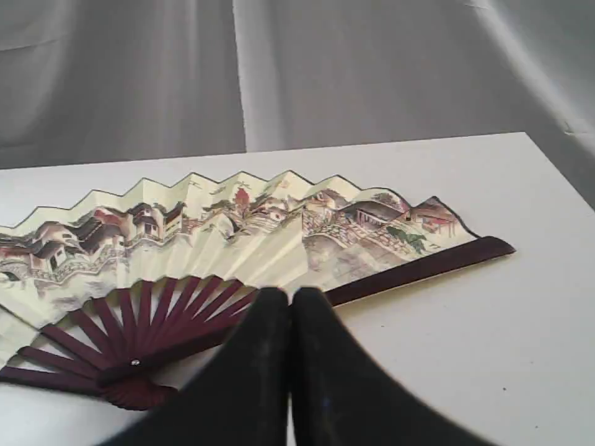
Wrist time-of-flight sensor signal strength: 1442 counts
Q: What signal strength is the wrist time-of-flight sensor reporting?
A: The wrist time-of-flight sensor is reporting a signal strength of 1442 counts.
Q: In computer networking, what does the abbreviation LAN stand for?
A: Local area network.
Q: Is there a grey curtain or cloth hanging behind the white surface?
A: Yes, there is.
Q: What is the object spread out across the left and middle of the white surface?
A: It is a folding hand fan with a dark red frame and a cream printed leaf.
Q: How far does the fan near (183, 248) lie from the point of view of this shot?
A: It's about 50.4 centimetres away.
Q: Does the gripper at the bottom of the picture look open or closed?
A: It looks closed.
